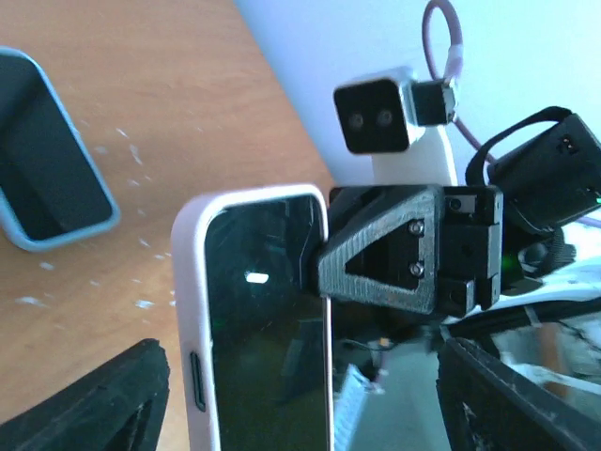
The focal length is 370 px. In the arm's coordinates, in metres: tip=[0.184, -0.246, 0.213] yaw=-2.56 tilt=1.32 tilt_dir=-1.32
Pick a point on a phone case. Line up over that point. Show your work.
Phone case: at (25, 243)
Spot straight below the gripper: (215, 387)
Offset right in the image: about -0.042 m
Offset up in the image: about 0.109 m
Image right, in the arm's axes = (cos(yaw), sin(yaw)) = (cos(-2.56), sin(-2.56)) = (-0.836, -0.549)
Image up, in the arm's axes = (-sin(yaw), cos(yaw)) = (0.549, -0.836)
Move = offset right * image right + offset up * image up = -0.042 * (-0.836, -0.549) + 0.109 * (0.549, -0.836) = (0.095, -0.068) m
Goal = tip + move = (0.184, -0.246) + (0.095, -0.068) = (0.279, -0.314) m
Length of the move = sqrt(0.095^2 + (-0.068)^2) = 0.117 m
Lined up before moving (within 0.02 m)? 0.117 >= 0.02, so no
